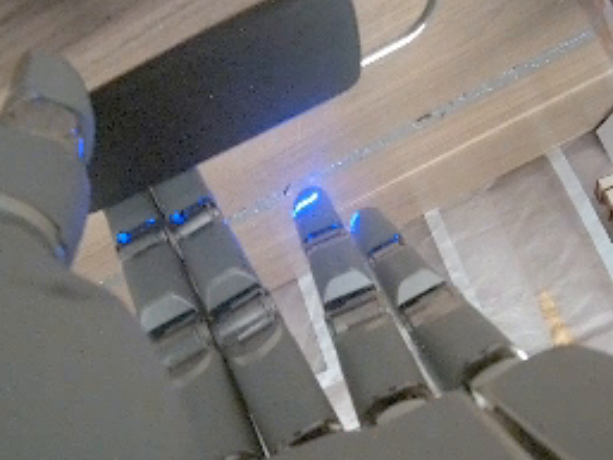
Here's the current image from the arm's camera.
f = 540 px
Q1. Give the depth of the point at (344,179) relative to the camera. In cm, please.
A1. Somewhere near 44.4 centimetres.

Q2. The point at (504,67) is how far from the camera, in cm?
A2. 38.9 centimetres or so.

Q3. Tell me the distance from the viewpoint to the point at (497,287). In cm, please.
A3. It's roughly 62.2 centimetres from the lens.

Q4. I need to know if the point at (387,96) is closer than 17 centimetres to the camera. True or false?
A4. false

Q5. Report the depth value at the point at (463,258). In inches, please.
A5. Around 25.2 inches.

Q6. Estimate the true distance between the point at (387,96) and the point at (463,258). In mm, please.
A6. Close to 338 millimetres.

